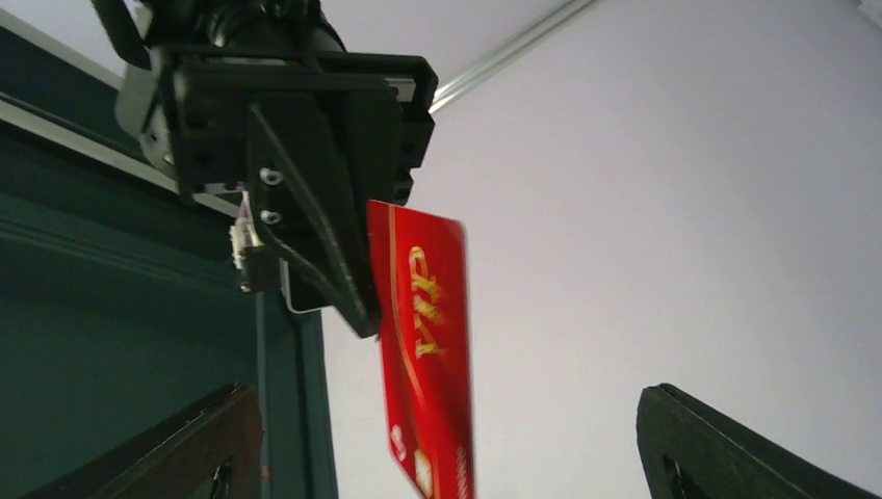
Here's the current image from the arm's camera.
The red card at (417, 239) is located 3.7 cm from the end effector's fingertips.
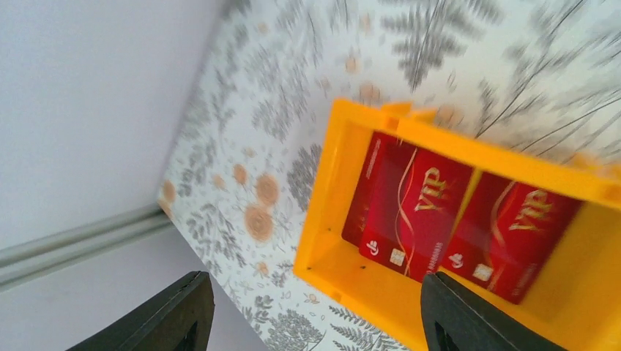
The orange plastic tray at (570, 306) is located 18.5 cm from the end effector's fingertips.
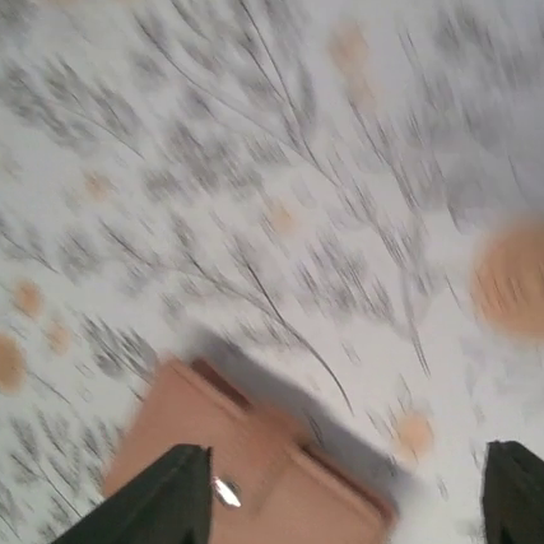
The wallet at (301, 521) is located 10.8 cm from the end effector's fingertips.
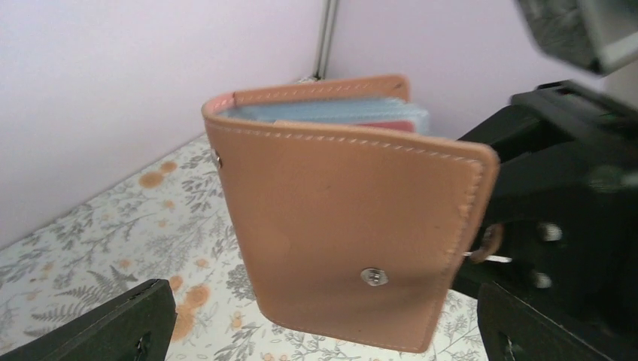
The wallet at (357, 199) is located 3.0 cm from the end effector's fingertips.
